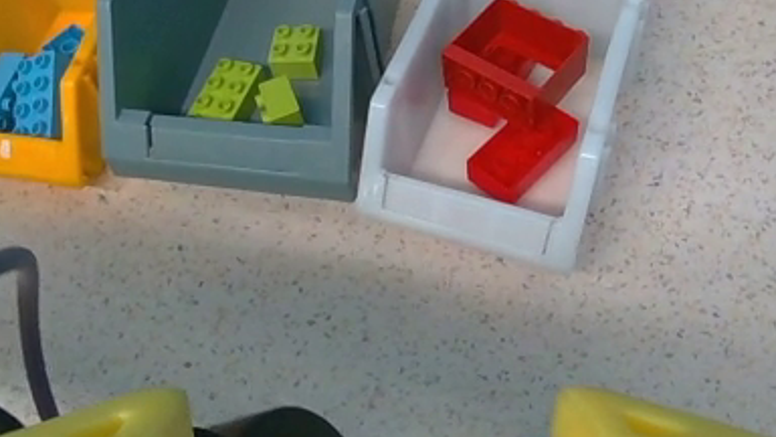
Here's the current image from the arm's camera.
**Question:** Would a person carrying the white bin seen at [469, 217] over to the larger grey bin seen at [235, 156] have to move it toward the right or the left side of the photo?
**Answer:** Left

**Question:** Does a forward translation of 64 cm leave the gripper's fingertips short of the point level with the white bin seen at [469, 217]?
**Answer:** No

